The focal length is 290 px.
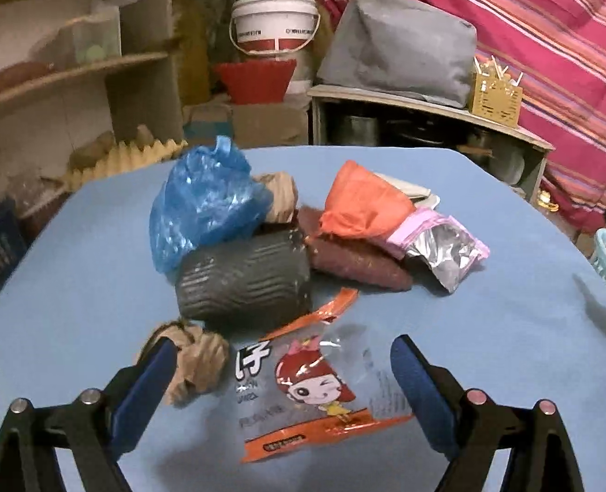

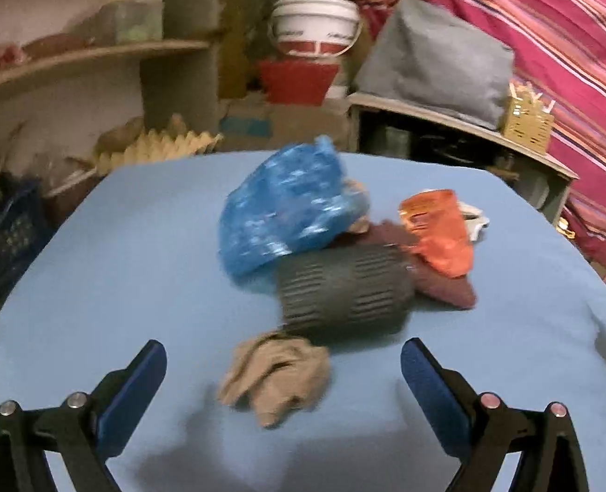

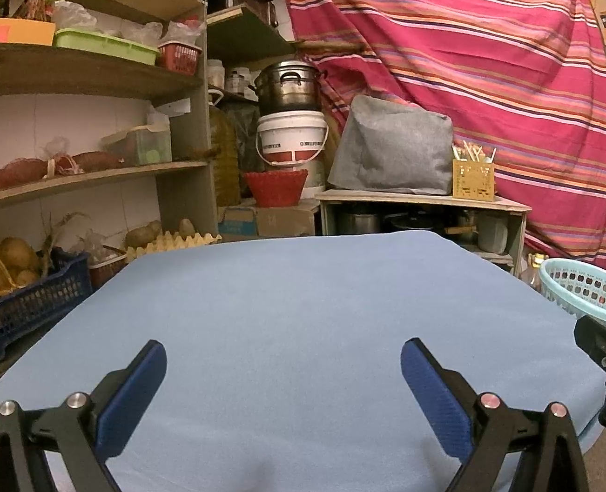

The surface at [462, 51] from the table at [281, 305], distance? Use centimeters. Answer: 136.3
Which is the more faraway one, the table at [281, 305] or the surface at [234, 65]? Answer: surface at [234, 65]
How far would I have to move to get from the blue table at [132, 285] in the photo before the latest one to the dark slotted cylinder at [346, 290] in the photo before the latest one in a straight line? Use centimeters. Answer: 16.6
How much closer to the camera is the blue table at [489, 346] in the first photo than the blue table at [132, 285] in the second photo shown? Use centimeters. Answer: 3.4
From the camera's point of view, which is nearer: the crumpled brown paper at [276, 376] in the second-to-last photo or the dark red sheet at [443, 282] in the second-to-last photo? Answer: crumpled brown paper
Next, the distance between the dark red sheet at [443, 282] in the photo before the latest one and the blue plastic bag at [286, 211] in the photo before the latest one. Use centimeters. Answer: 11.7
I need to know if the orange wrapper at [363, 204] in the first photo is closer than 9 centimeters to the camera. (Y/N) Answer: N
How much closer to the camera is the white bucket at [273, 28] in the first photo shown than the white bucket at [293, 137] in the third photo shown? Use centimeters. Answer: 37.6
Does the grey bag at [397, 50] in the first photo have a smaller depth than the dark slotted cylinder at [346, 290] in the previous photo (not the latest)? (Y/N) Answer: N
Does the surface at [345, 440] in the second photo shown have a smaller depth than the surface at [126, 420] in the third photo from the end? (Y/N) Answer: N
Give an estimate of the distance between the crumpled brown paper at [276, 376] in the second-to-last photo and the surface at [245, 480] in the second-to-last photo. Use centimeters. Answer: 5.7
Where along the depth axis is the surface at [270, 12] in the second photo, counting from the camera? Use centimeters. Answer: 77.3
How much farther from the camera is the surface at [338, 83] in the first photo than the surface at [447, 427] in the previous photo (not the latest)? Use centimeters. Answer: 78.0
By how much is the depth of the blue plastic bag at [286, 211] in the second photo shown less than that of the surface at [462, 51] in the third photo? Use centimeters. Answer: 77.2
